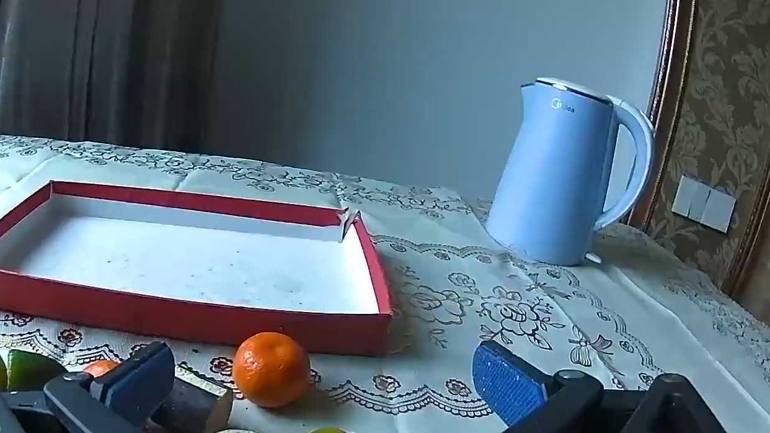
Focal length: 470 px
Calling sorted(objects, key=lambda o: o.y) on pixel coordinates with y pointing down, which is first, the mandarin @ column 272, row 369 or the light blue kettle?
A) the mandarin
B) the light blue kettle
B
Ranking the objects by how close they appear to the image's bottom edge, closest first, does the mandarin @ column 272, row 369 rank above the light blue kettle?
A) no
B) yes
B
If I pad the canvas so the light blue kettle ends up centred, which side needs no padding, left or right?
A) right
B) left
B
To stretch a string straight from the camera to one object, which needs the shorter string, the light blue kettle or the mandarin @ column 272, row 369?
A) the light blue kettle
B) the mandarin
B
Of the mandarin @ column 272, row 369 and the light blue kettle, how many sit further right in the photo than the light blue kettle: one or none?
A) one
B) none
B
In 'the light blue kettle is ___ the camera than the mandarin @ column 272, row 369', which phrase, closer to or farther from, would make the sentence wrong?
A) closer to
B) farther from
A
